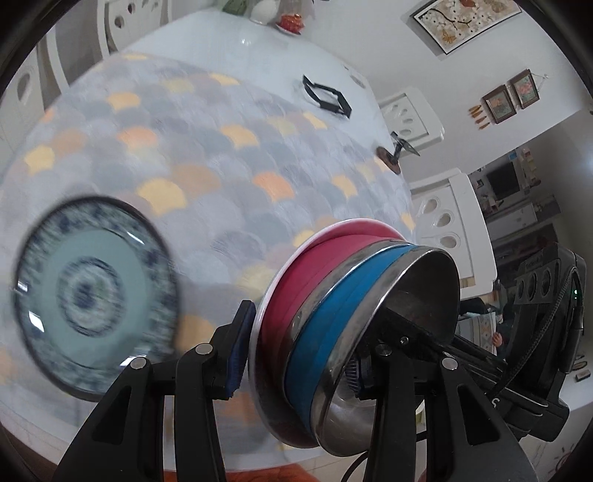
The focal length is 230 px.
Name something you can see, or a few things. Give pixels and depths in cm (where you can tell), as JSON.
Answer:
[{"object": "blue-and-white patterned plate", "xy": [93, 293]}, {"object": "red bowl", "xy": [319, 260]}, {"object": "blue bowl", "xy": [334, 315], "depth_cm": 7.8}, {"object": "steel bowl", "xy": [419, 297], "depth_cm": 13.3}]

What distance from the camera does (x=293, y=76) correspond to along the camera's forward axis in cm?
45.7

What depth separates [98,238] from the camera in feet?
0.473

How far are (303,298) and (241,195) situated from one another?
197 millimetres

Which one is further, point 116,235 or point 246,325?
point 116,235

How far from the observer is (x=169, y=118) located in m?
0.233

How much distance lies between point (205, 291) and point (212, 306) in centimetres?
1.6

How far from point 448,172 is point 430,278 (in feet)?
1.927

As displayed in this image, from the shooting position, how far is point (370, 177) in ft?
1.409

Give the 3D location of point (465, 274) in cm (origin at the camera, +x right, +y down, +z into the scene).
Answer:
(40.8, 6.4, 42.8)

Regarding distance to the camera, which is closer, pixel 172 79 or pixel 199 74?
pixel 172 79

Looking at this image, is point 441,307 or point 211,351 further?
point 441,307

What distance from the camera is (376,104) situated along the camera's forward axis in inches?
28.21

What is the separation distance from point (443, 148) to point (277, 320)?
1565 millimetres

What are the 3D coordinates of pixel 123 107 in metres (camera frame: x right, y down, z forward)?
(-0.229, -0.188, 0.196)

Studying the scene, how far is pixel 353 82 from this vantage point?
2.261 feet

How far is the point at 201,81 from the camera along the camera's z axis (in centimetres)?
28.1

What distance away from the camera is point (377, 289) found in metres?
0.075
